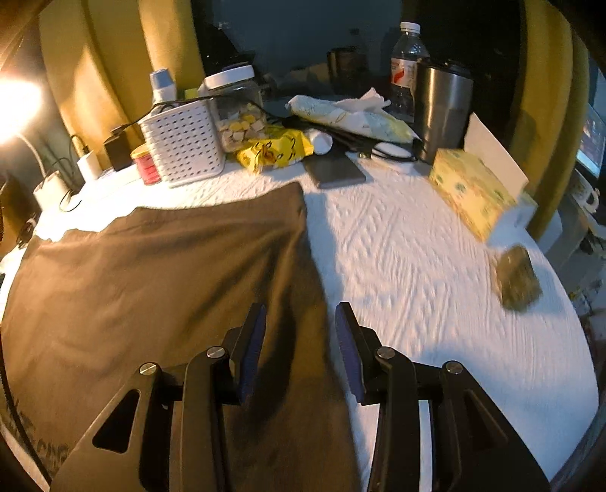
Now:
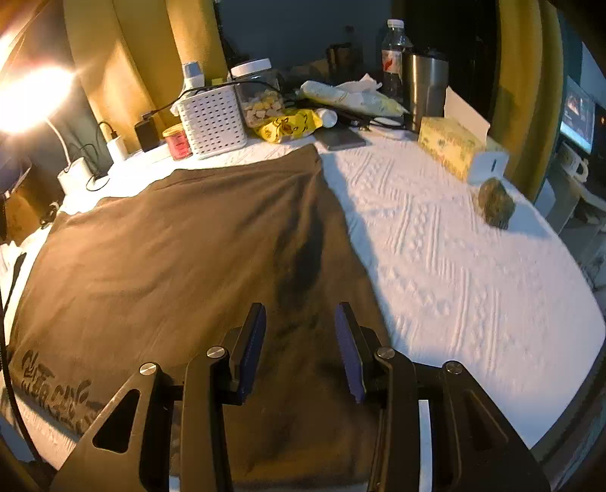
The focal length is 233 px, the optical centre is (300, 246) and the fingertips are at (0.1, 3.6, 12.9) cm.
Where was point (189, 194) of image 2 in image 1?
[147, 244]
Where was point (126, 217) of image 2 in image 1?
[84, 266]
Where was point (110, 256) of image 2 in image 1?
[71, 312]
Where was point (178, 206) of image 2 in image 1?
[136, 258]
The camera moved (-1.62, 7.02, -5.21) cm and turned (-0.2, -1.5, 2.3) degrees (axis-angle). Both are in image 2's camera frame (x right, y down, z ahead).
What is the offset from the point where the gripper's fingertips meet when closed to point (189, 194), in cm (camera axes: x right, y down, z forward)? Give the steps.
In image 1: (147, 244)
Lens distortion: too large to triangulate
Depth: about 24.9 cm
Right of the camera: about -13.2 cm
Down from the camera: about -6.2 cm
Offset = (right, down, depth) - fingertips = (-13.2, -6.2, 24.9) - (0.1, 3.6, 12.9) = (-13.3, -9.8, 12.0) cm
Would closing now pinch that exact spot? no
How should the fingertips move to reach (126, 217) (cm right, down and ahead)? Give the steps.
In image 1: (84, 266)
Lens distortion: too large to triangulate
Depth: about 24.2 cm
Right of the camera: about -22.9 cm
Down from the camera: about -3.8 cm
Offset = (right, down, depth) - fingertips = (-22.9, -3.8, 24.2) - (0.1, 3.6, 12.9) = (-23.0, -7.4, 11.3) cm
Would closing now pinch that exact spot? no
